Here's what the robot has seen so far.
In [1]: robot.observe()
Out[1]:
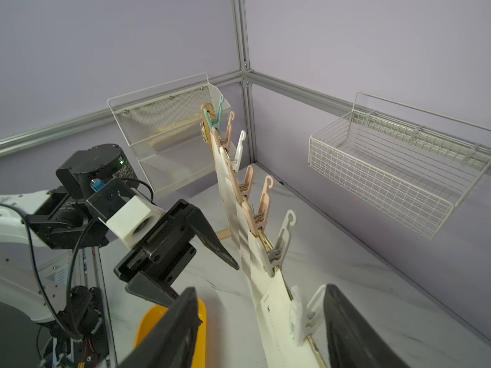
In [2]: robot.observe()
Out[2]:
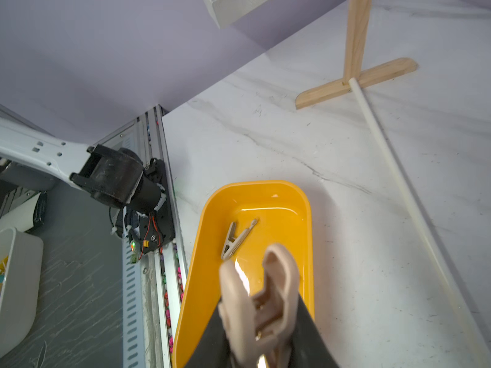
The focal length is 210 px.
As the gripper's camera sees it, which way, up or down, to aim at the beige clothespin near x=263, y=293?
up
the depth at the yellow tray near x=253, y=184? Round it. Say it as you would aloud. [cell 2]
twelve inches
